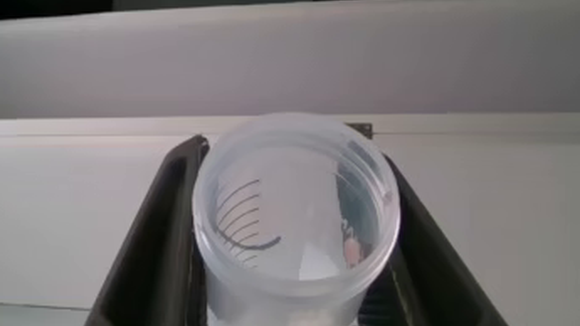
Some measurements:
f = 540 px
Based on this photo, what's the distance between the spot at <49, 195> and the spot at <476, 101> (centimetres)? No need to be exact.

79cm or so.

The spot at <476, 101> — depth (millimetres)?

It's roughly 1028mm from the lens.

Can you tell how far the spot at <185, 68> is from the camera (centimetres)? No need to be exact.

The spot at <185, 68> sits about 103cm away.

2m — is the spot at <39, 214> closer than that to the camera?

yep

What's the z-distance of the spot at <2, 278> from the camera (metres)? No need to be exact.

About 1.11m from the camera.

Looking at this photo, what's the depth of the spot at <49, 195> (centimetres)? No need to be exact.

Roughly 93cm from the viewpoint.

